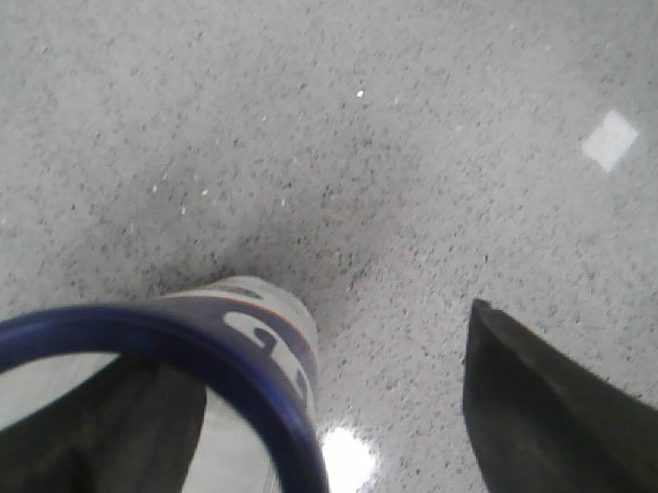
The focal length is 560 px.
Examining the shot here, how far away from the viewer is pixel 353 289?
0.33 metres

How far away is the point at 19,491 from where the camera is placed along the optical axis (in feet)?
0.21

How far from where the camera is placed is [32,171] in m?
0.31

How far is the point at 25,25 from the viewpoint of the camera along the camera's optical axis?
0.33 meters

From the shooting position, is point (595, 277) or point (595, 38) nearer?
point (595, 277)

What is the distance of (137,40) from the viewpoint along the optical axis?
13.35 inches

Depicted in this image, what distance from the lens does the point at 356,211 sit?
340 millimetres

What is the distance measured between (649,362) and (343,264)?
0.20 meters

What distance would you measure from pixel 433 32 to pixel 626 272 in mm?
202

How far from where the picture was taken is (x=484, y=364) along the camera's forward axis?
0.11 metres

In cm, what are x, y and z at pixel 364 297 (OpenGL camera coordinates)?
(2.1, -3.0, -32.9)

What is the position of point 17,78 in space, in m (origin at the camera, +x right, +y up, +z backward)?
(-0.176, 0.095, -0.321)

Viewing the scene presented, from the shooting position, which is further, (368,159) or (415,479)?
(368,159)

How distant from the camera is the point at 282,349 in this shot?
139 mm

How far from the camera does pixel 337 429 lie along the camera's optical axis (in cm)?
31.0

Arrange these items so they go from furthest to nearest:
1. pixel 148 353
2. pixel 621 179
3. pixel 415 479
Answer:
pixel 621 179, pixel 415 479, pixel 148 353

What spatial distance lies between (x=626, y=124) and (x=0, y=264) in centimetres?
39.9

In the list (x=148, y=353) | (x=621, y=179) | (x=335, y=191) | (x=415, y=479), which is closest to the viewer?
(x=148, y=353)

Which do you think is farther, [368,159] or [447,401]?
[368,159]

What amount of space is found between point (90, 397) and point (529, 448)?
67mm

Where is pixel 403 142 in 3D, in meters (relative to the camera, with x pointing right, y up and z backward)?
(0.048, 0.066, -0.356)

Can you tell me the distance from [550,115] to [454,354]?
177 mm

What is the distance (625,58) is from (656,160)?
79 millimetres
